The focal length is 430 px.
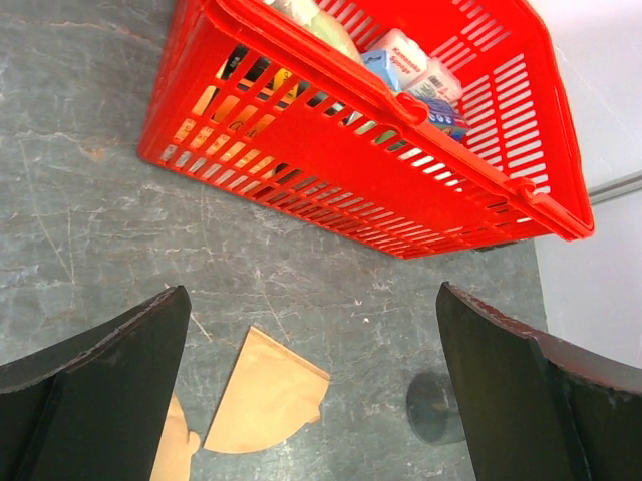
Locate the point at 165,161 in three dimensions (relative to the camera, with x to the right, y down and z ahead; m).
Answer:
(-0.148, -0.075, 0.409)

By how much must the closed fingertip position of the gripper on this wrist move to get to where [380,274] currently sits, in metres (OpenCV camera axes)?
(0.083, 0.026, 0.438)

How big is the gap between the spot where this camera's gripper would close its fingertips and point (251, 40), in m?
0.158

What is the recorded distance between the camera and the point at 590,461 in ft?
0.221

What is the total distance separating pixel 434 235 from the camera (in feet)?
1.680

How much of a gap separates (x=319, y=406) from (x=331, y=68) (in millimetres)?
350

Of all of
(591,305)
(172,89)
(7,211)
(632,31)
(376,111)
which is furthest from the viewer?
(591,305)

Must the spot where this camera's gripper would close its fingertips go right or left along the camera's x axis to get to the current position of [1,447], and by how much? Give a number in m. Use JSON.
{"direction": "left", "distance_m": 0.043}

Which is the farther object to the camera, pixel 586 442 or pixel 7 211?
pixel 7 211

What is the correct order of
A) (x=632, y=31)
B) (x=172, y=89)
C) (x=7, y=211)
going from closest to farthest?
1. (x=172, y=89)
2. (x=7, y=211)
3. (x=632, y=31)

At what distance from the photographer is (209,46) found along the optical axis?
0.262 meters

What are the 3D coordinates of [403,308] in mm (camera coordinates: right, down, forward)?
(114, 93, 598)

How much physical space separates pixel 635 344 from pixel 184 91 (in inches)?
33.93

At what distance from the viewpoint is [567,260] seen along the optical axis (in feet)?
2.982

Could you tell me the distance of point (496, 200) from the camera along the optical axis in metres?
0.409

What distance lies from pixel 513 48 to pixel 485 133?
0.121 metres

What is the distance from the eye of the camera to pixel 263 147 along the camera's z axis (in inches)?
14.23

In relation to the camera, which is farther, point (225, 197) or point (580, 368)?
point (225, 197)

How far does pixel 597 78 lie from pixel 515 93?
0.185 m

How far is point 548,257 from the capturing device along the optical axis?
0.929 meters

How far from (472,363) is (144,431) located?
0.088m

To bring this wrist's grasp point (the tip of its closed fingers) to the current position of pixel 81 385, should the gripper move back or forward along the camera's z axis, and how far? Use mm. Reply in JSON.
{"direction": "back", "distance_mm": 68}

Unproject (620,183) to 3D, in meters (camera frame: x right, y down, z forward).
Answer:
(0.596, -0.113, 0.860)

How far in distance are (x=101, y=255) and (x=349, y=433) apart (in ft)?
1.040

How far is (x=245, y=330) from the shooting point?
0.434 meters

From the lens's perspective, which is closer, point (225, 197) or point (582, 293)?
point (225, 197)

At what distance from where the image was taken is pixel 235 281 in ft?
1.452
